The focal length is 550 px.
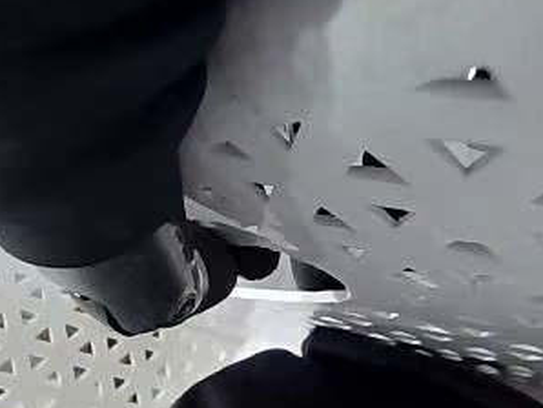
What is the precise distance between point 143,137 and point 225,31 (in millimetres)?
15

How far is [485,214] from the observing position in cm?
7.7

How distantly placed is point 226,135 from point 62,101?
0.094 feet

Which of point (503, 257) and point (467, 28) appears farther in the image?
point (503, 257)

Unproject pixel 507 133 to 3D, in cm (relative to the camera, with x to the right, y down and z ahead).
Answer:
(2.7, -0.8, 6.1)

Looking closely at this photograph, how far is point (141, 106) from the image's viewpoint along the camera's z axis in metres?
0.063

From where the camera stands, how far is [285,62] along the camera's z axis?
0.209 ft

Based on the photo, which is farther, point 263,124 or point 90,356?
point 90,356

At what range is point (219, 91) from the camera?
2.87 inches

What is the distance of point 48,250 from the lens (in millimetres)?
76

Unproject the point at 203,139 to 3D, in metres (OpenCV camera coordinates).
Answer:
(-0.010, -0.010, 0.084)

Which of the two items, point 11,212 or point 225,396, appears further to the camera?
point 225,396

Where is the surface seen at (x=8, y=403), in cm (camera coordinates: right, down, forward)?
(-9.7, 7.4, 20.9)

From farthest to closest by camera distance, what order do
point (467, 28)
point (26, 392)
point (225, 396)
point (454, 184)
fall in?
point (26, 392) → point (225, 396) → point (454, 184) → point (467, 28)

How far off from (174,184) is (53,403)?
17.5cm

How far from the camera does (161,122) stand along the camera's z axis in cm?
6.8

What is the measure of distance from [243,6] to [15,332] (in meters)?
0.188

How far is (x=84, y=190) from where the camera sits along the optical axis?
2.62 inches

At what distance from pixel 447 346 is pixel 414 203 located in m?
0.077

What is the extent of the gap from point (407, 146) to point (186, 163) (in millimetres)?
37

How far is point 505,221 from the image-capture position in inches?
3.03

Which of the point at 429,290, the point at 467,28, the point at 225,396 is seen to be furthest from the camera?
the point at 225,396

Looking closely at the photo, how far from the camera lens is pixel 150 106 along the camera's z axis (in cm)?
6.4
